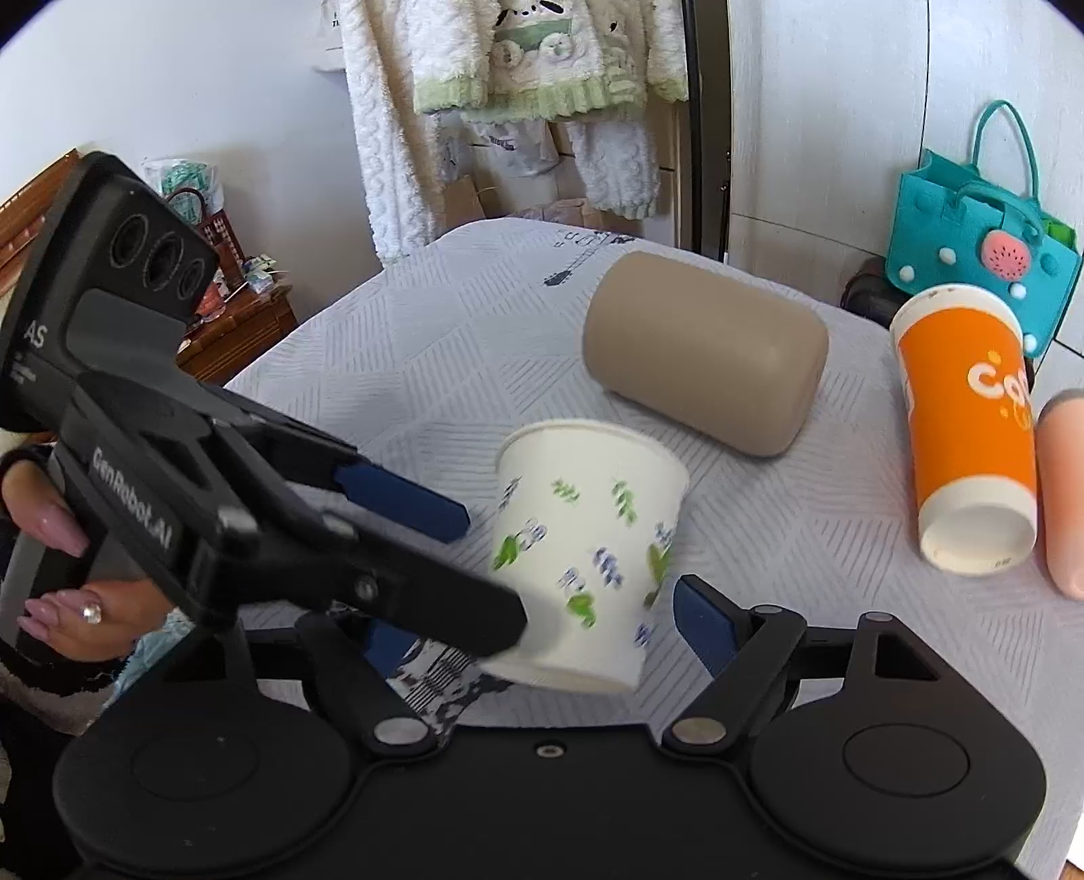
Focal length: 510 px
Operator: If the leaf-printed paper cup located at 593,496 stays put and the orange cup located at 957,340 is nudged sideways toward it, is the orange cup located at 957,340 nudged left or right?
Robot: left
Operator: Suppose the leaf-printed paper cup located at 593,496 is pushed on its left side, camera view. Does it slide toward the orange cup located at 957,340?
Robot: yes
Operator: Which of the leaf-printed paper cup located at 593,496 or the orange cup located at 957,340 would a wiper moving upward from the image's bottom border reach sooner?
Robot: the leaf-printed paper cup
